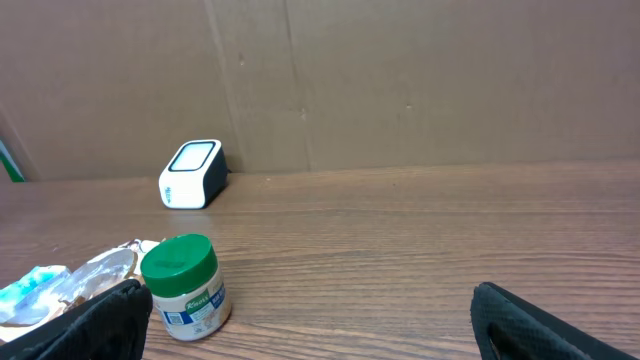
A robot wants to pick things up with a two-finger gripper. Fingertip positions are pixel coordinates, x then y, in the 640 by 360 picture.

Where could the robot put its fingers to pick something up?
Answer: [[138, 300], [228, 260]]

